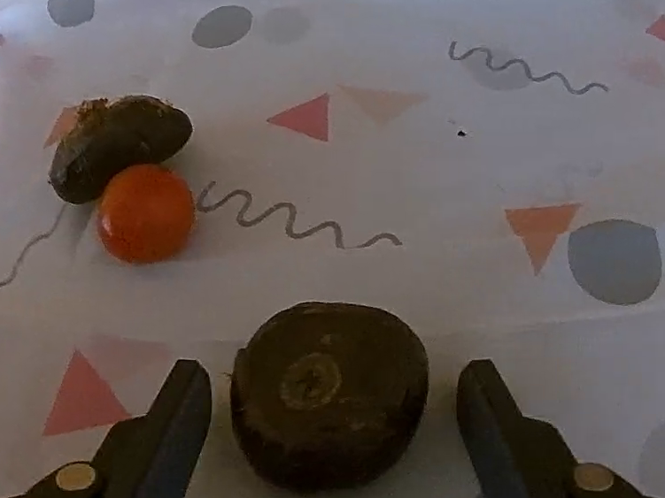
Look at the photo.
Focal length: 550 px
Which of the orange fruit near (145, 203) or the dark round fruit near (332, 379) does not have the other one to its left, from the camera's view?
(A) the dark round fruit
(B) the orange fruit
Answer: (B)
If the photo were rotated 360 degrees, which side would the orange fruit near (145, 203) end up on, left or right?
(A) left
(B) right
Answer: (A)
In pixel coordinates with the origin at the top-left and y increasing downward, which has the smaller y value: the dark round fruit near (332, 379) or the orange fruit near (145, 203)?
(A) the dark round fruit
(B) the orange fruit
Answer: (B)
